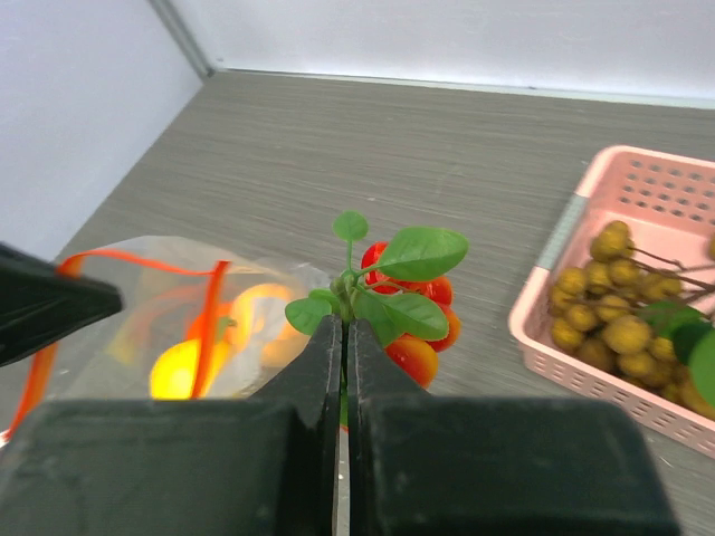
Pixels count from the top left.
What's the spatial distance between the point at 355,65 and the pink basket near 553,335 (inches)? 21.2
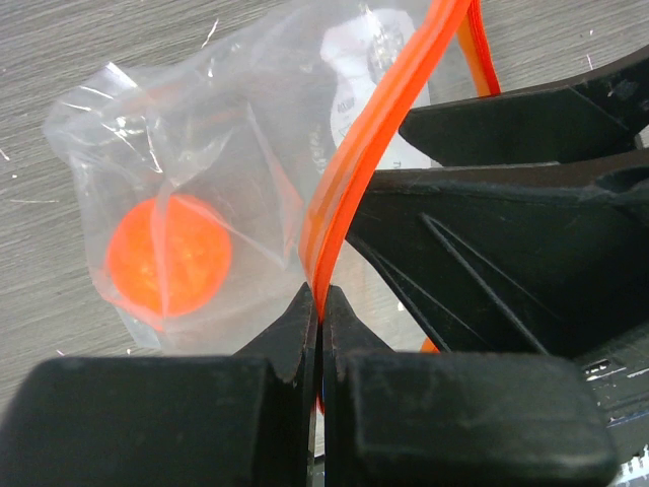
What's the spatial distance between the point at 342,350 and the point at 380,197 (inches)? 1.8
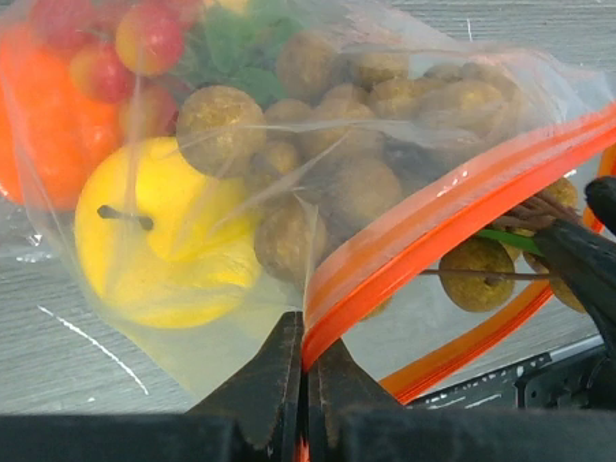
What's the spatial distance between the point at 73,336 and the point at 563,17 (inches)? 16.8
